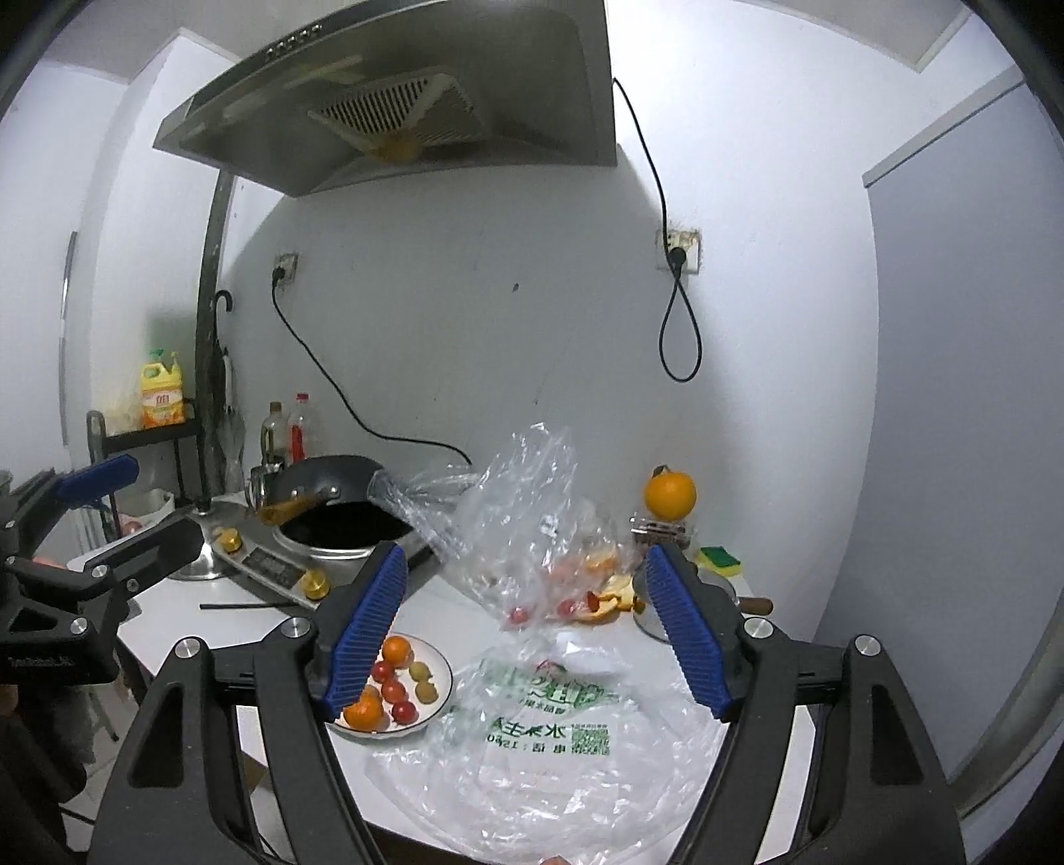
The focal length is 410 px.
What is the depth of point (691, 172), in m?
0.69
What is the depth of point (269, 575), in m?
0.49
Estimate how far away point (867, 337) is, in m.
0.65
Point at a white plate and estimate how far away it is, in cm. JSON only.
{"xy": [426, 653], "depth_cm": 45.0}
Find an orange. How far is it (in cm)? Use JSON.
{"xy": [670, 497], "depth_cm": 67.7}
